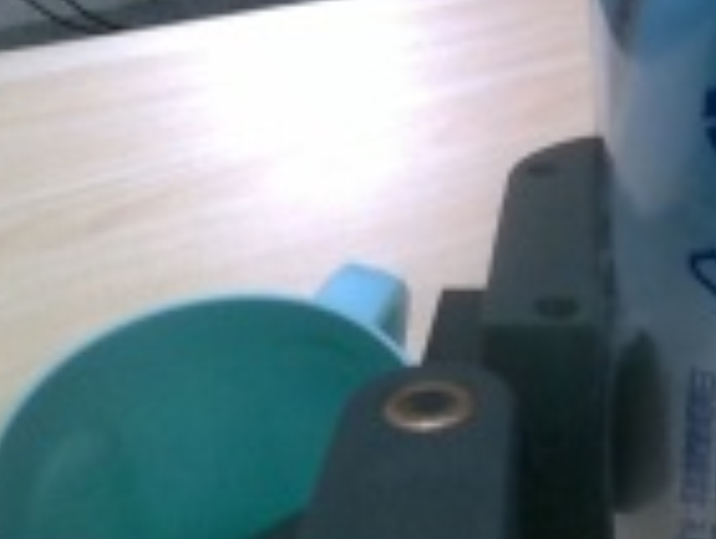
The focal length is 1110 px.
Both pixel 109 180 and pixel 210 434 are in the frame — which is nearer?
pixel 210 434

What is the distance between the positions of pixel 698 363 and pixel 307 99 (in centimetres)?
40.2

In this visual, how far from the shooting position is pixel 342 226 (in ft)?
1.366

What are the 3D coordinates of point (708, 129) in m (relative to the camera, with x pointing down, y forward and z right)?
(-0.009, 0.070, 0.023)

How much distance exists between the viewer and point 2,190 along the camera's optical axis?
0.429 metres

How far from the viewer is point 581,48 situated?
1.646ft

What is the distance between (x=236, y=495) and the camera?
11.01 inches

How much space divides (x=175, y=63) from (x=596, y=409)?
1.406ft

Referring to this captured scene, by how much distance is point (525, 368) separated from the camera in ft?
0.255

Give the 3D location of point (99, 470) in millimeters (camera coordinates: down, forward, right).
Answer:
(42, 254, -52)

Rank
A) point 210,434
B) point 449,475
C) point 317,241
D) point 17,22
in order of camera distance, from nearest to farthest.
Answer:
point 449,475 < point 210,434 < point 317,241 < point 17,22

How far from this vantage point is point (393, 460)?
68 mm

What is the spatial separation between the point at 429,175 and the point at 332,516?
1.236ft

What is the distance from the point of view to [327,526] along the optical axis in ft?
0.210

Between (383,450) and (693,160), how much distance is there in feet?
0.090

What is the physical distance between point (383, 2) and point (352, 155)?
113mm

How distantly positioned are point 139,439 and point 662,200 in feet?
0.656

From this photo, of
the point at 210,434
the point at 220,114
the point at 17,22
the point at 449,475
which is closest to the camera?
the point at 449,475

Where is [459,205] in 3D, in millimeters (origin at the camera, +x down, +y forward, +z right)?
(-24, 426, 39)

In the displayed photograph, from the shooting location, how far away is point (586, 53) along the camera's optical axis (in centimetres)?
50.0

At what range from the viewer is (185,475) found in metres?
0.270

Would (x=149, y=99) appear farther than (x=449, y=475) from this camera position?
Yes

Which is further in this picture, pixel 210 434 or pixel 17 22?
pixel 17 22
